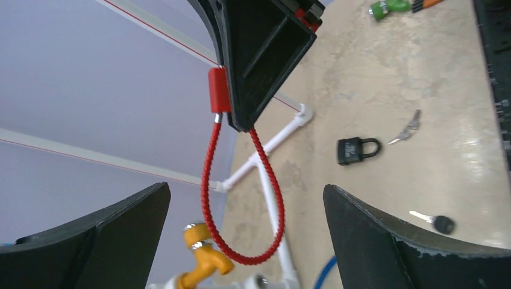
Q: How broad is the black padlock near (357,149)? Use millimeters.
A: 53 millimeters
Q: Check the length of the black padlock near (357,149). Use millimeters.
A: 88 millimeters
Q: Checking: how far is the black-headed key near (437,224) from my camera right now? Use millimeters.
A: 402 millimeters
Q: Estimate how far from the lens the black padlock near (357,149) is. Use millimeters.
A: 528 millimeters
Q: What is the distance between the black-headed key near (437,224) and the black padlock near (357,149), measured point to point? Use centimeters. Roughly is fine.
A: 19 centimeters
